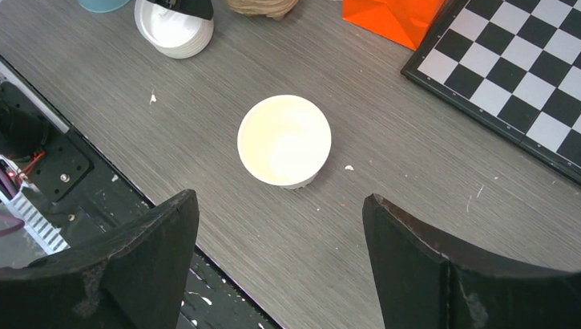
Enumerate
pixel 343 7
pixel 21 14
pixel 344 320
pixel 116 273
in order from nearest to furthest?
1. pixel 116 273
2. pixel 344 320
3. pixel 343 7
4. pixel 21 14

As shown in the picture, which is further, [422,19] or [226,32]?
[226,32]

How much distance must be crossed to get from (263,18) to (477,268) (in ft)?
1.570

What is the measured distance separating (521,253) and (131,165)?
0.479 metres

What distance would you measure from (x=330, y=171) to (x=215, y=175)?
5.70 inches

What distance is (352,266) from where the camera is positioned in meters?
0.399

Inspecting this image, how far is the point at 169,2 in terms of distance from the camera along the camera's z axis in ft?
1.135

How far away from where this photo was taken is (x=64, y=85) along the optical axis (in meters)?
0.489

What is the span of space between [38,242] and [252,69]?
356 millimetres

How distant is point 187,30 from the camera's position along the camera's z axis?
0.433 metres

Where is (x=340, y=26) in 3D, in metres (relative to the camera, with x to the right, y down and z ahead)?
(0.069, -0.188, 0.471)

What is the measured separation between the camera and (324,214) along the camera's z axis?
1.362 ft

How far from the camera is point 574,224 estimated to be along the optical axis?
1.272ft

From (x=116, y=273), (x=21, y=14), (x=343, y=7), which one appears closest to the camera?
(x=116, y=273)

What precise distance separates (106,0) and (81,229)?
0.326 meters

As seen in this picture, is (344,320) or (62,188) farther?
(62,188)

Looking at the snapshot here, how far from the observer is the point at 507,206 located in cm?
39.8

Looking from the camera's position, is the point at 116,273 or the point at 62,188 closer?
the point at 116,273

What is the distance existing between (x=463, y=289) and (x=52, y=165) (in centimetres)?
51.7

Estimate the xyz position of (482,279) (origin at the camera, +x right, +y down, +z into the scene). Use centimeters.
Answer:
(3.4, 2.0, 6.2)

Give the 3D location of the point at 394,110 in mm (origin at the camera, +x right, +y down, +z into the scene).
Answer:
(131, -68, 437)

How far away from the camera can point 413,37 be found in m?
0.431

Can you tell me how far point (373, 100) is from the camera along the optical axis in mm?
442
